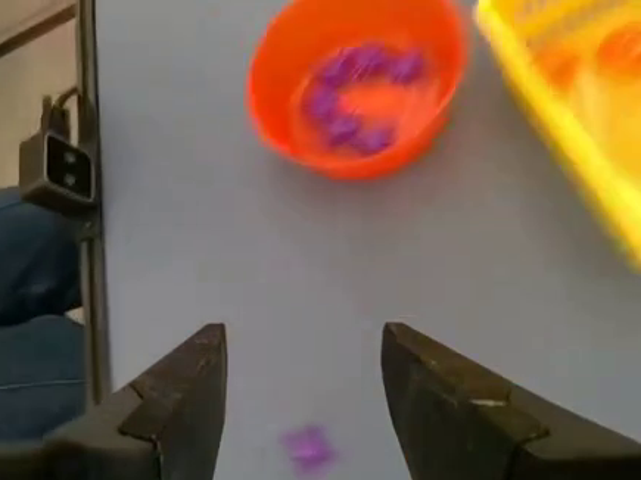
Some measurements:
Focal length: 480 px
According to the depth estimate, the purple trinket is 260 mm from the camera.
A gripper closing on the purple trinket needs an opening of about 22 mm.
